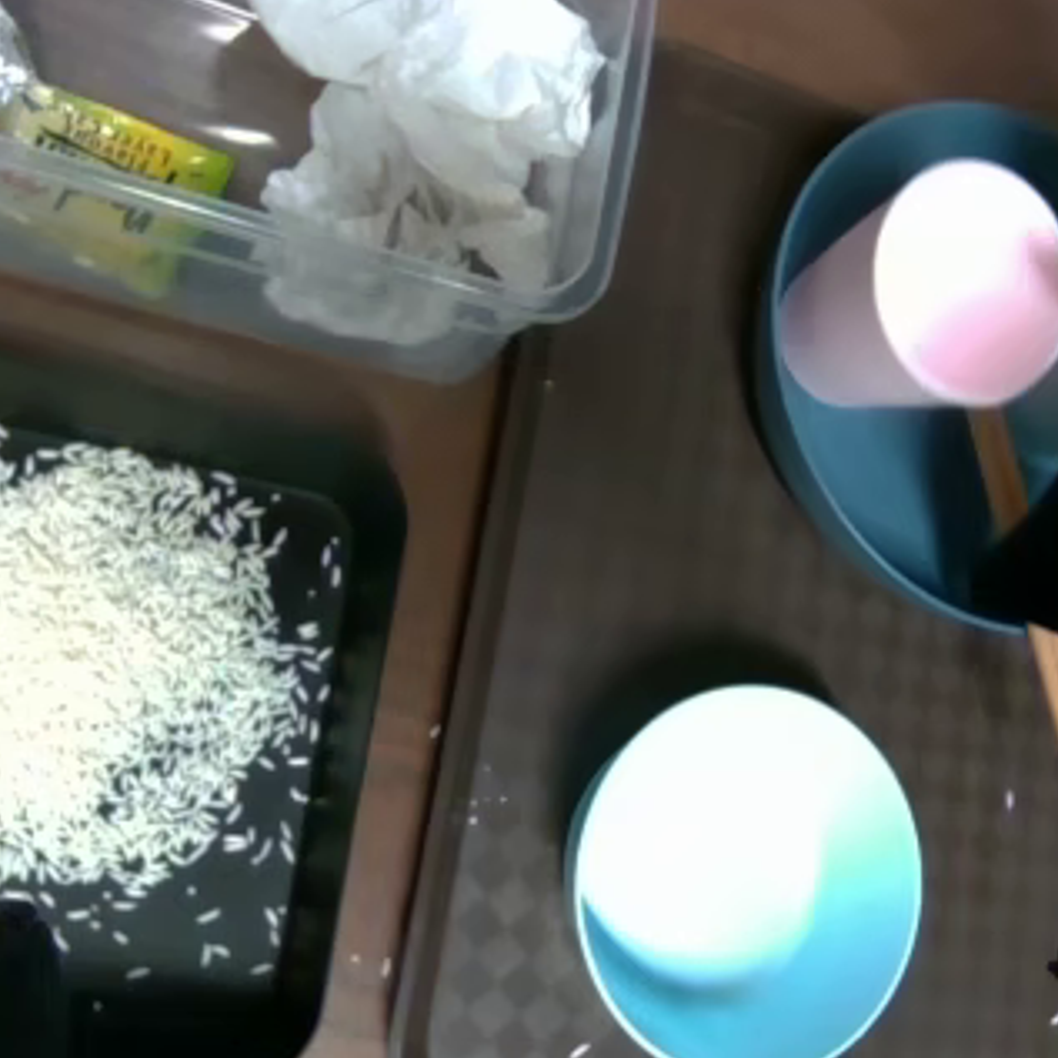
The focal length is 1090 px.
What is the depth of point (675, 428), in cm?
40.0
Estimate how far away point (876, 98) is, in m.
0.456
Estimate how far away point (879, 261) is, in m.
0.341
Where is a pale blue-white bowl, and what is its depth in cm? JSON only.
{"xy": [752, 752], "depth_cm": 36.6}
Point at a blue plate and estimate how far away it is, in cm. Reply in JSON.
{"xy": [876, 465], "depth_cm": 41.9}
